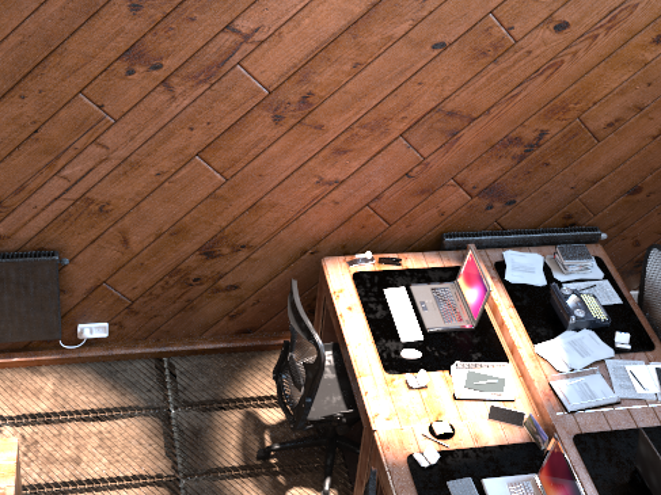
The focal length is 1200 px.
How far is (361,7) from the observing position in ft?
20.0

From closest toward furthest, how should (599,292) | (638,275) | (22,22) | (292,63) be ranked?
(22,22) → (292,63) → (599,292) → (638,275)

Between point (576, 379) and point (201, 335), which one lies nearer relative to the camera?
point (576, 379)

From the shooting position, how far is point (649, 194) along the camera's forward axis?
726cm

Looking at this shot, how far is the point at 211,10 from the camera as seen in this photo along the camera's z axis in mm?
5958

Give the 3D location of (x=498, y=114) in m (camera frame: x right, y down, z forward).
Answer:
(0.94, -0.74, 6.68)

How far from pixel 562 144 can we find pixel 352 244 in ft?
4.44

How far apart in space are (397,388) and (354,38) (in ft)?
5.95

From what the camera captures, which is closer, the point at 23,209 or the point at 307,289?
the point at 23,209

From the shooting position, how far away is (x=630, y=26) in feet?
21.3

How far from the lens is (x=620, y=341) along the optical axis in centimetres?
651

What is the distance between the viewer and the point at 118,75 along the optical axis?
6081 millimetres

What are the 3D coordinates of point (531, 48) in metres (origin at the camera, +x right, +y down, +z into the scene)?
(1.09, -1.08, 6.45)

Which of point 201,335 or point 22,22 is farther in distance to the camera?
point 201,335

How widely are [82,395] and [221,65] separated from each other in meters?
2.10

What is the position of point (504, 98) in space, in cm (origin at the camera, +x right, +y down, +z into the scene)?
(96, -83, 663)

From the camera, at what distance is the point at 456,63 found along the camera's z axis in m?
6.42

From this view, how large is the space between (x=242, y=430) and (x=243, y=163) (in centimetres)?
151

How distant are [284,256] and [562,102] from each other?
1.82m

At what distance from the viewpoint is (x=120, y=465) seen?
6.52 meters

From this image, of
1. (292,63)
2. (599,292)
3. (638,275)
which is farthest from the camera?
(638,275)

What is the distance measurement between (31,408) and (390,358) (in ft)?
6.78

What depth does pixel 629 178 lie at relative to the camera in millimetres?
7150
